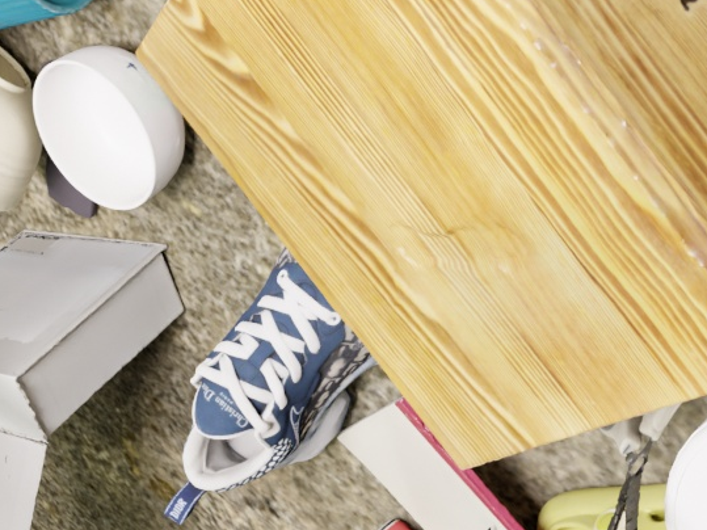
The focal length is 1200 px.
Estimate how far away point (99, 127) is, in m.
0.758
